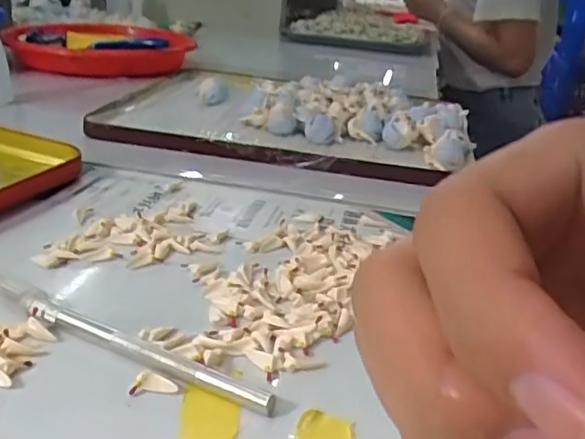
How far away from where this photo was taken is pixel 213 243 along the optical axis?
0.323 metres

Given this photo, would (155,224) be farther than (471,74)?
No

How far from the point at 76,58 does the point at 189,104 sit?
176 mm

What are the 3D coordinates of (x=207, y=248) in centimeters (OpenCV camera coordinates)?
(-4.4, 1.5, 31.7)

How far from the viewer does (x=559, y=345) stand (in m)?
0.077

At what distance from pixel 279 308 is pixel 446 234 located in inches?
7.02

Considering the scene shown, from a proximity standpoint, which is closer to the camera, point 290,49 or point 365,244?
point 365,244

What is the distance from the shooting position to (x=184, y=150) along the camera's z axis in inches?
17.73

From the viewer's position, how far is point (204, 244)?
0.320 m

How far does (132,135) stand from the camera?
0.457 m

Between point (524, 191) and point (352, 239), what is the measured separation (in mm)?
234

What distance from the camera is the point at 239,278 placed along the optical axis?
11.33 inches

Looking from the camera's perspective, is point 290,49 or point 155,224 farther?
point 290,49

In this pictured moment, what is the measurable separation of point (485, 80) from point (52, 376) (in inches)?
47.80

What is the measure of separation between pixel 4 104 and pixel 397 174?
1.126 feet

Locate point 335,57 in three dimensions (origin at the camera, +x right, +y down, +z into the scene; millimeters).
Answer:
(72, -271, 1015)

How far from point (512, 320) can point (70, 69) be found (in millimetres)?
653

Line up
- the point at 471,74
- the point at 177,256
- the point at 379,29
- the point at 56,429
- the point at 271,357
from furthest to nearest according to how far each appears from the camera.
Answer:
the point at 471,74 → the point at 379,29 → the point at 177,256 → the point at 271,357 → the point at 56,429

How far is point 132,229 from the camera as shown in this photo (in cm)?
32.6

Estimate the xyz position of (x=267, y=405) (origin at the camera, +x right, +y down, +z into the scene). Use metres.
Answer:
(-0.009, 0.064, 0.209)

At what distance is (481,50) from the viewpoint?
126.0cm

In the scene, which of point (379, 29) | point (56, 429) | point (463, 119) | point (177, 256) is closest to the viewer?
point (56, 429)

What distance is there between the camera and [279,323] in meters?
0.259
